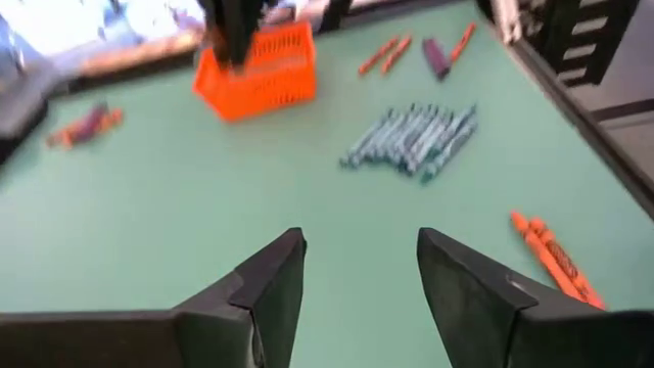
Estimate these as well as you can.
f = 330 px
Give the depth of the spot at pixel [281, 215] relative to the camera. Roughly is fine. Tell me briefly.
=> The depth of the spot at pixel [281, 215] is 12in.
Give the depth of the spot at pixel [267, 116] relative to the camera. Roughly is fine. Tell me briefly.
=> The depth of the spot at pixel [267, 116] is 17in.
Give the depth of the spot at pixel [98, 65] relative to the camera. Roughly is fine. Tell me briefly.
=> The depth of the spot at pixel [98, 65] is 25in.
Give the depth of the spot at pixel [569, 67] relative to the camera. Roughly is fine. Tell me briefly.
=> The depth of the spot at pixel [569, 67] is 22in.
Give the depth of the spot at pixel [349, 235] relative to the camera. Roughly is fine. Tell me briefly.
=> The depth of the spot at pixel [349, 235] is 11in.
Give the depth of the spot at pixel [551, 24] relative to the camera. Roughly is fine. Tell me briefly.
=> The depth of the spot at pixel [551, 24] is 19in.
